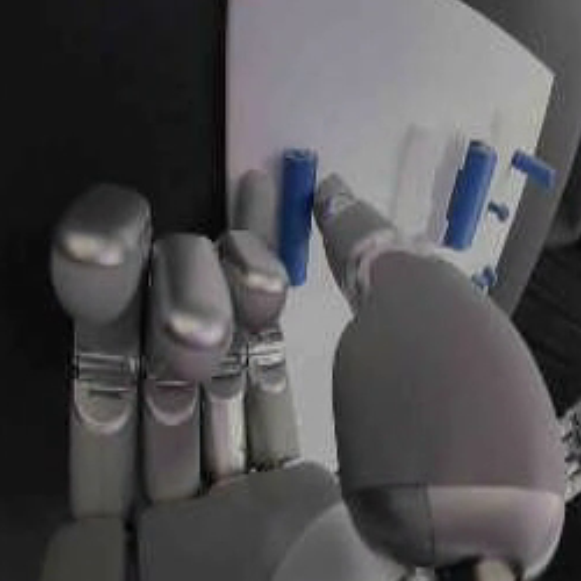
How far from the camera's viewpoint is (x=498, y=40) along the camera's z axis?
168 mm

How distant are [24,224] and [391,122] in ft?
0.555

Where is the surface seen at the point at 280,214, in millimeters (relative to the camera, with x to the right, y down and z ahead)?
(-4, -26, 134)

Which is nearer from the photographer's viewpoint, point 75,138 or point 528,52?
point 75,138

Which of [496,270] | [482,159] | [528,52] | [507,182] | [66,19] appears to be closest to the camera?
[66,19]

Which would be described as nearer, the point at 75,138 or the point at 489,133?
the point at 75,138

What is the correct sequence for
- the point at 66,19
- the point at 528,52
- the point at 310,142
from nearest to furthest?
the point at 66,19, the point at 310,142, the point at 528,52

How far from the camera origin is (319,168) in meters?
0.141

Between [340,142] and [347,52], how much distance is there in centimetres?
3.4

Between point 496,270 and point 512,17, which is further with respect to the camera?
point 496,270

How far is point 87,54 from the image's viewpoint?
0.074 m

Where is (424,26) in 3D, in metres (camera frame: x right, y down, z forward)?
(0.069, -0.110, 0.132)

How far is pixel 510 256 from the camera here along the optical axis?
429mm

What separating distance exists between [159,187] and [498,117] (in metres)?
0.255

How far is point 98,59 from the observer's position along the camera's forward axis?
0.253 feet

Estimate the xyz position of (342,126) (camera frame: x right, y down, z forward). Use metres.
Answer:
(0.024, -0.061, 0.137)

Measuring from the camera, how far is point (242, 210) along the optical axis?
121 millimetres

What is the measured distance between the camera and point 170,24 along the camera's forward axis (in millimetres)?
84

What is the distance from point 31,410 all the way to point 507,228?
0.472m

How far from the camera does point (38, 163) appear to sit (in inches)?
3.16

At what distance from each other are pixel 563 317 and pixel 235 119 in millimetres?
2107

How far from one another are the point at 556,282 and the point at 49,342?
2.467 meters

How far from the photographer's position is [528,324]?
1.353m
